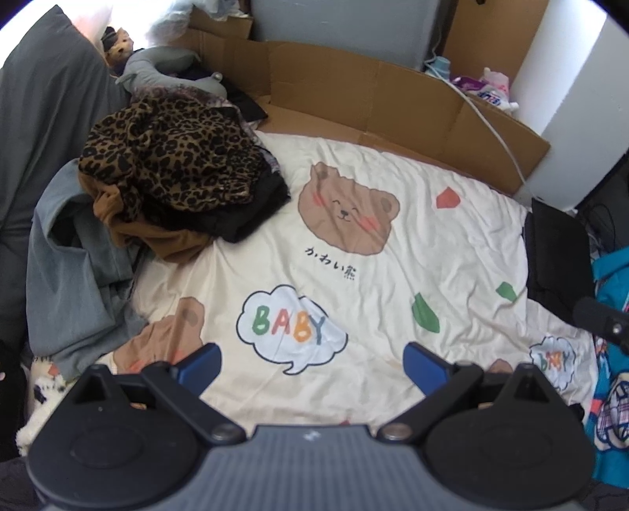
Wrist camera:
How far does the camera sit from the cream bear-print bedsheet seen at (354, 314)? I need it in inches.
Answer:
The cream bear-print bedsheet seen at (354, 314) sits about 19.2 in away.
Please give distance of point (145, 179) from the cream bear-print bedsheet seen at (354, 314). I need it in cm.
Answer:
~41.5 cm
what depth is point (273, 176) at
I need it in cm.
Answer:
It's roughly 54.6 cm from the lens.
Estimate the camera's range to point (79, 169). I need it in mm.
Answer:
About 315 mm.
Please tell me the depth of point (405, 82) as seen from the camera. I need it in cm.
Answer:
Close to 53.6 cm.
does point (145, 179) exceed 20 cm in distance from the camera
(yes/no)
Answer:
yes
